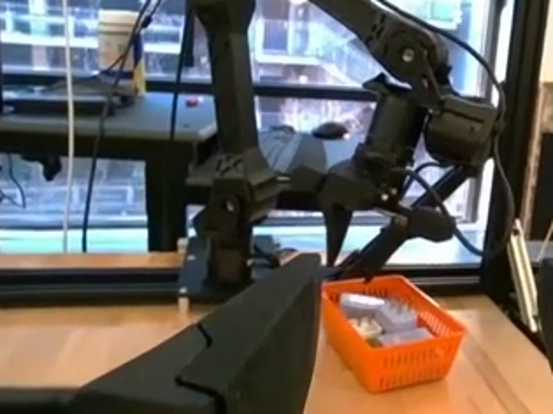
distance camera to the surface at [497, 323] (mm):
690
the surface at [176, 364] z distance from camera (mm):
68
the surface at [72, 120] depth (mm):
1100
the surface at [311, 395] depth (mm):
550
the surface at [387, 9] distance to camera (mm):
574
